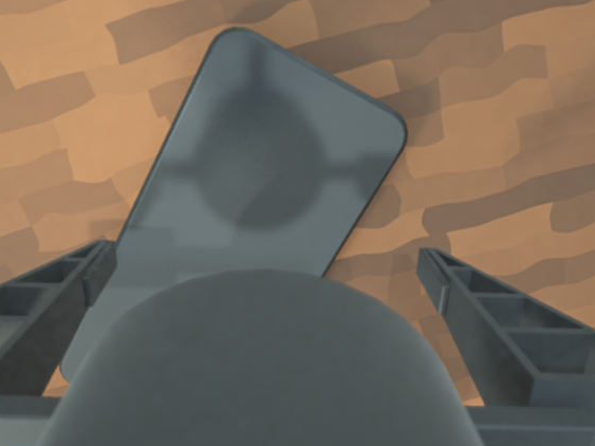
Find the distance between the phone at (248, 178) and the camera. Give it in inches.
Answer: 7.1 inches
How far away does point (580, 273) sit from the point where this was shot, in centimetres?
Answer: 21.2 centimetres
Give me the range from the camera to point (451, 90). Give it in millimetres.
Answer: 182 millimetres
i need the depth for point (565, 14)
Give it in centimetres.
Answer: 17.6 centimetres
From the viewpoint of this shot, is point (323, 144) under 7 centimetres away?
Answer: no
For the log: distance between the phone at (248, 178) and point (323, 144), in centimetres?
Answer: 2.8 centimetres
